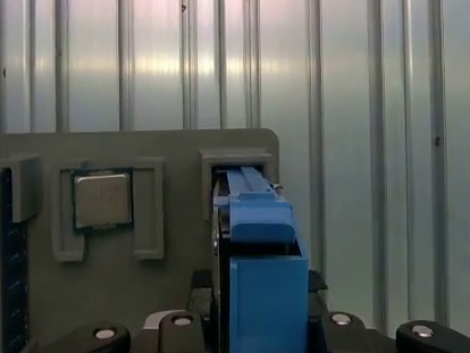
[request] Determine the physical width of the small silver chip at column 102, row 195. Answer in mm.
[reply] About 31 mm, judging by the image.
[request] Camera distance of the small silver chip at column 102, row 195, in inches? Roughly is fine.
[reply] Somewhere near 10 in.
